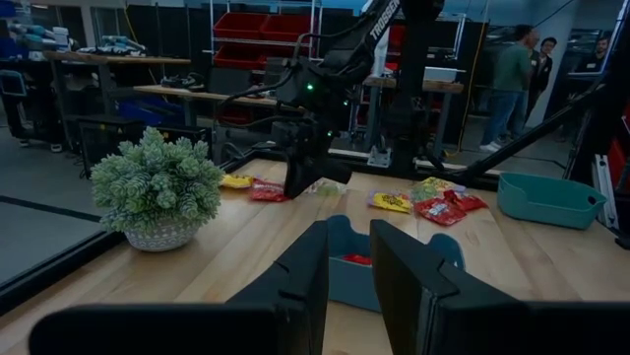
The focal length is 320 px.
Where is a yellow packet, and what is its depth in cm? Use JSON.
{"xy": [388, 201], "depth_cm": 59.0}
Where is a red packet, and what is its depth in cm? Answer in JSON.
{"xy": [436, 210], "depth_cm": 56.5}
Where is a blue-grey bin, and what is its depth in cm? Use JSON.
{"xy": [563, 210], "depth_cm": 53.8}
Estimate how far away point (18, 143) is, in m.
3.537
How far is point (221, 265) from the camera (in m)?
0.384
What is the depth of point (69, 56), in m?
2.950
